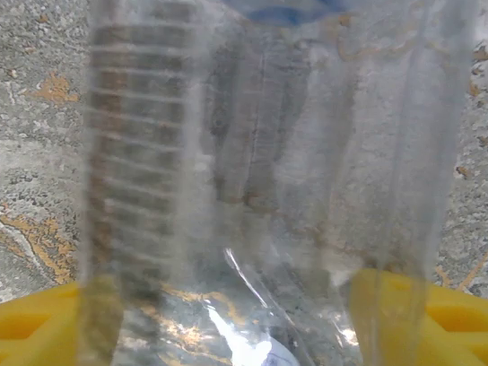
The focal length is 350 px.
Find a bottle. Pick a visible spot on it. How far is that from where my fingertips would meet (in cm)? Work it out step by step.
Where the fingertips would meet: pixel (235, 288), depth ≈ 9.3 cm
Bottle: pixel (279, 81), depth ≈ 8.5 cm
Ahead = object depth - fingertip depth = 8.5 - 9.3 = -0.8 cm
Right of the fingertips ≈ 1.0 cm
Down from the fingertips ≈ -5.3 cm
Distance = √(ahead² + right² + down²) = √((-0.8)² + 1.0² + (-5.3)²) = 5.5 cm
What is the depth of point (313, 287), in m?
0.09
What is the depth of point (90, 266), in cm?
9.4
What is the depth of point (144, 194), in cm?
9.0
